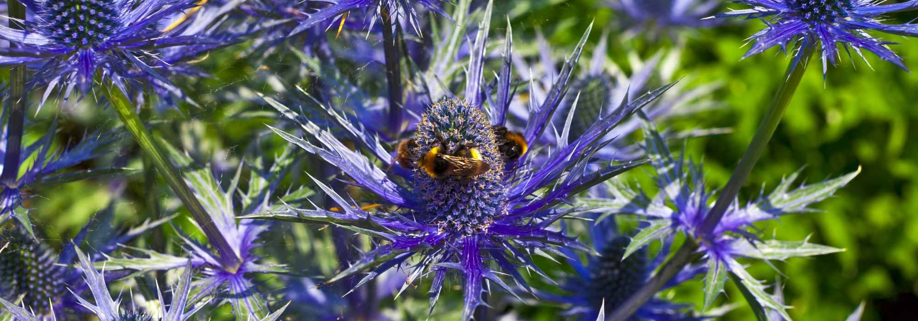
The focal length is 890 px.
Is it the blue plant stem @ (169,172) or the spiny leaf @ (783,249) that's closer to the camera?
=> blue plant stem
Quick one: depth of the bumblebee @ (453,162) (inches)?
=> 7.8
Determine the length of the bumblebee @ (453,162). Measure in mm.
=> 16
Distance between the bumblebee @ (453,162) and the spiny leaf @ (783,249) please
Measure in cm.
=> 9.8
